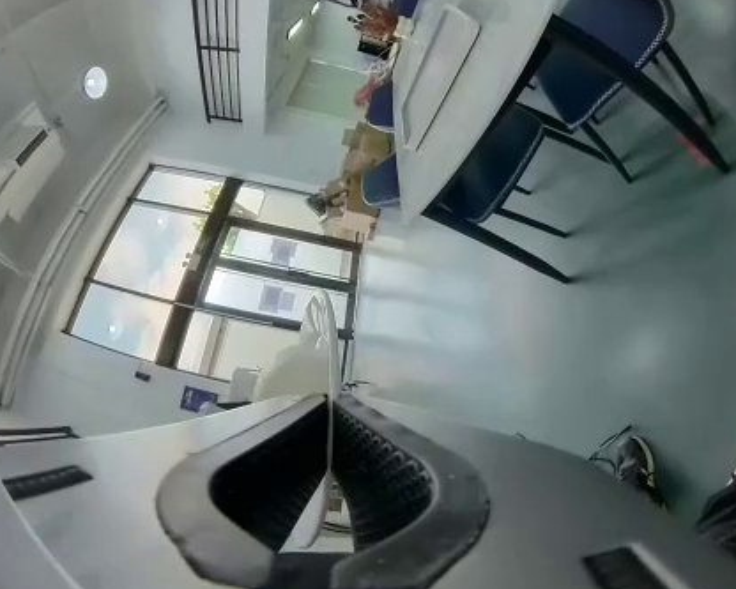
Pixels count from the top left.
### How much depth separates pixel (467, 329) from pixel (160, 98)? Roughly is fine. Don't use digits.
One hundred ninety-seven centimetres.

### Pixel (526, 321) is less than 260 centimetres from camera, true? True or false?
True.

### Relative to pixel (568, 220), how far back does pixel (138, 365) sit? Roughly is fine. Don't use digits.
One hundred eighty-two centimetres.

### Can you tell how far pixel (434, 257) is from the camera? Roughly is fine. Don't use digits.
Two hundred sixteen centimetres.

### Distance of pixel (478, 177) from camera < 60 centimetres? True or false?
False.

